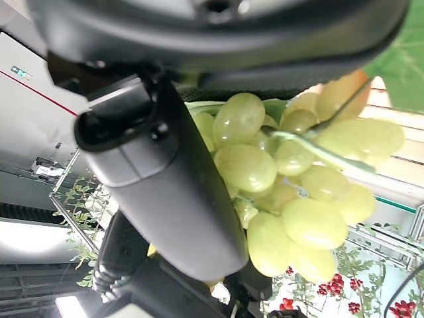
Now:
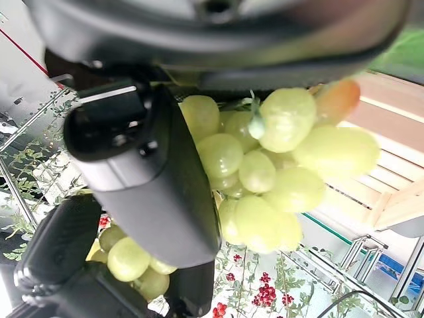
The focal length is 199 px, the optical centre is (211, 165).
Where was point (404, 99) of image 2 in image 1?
out of view
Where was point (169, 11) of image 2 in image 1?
on the gripper
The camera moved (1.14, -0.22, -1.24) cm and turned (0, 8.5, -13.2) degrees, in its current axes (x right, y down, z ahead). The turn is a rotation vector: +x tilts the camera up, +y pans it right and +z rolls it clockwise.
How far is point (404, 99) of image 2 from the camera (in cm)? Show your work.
Match in image 1: out of view, so can't triangulate
Estimated depth: about 32.9 cm
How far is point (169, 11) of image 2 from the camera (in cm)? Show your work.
Match in image 1: it moves with the camera, so can't triangulate
Estimated depth: about 4.0 cm
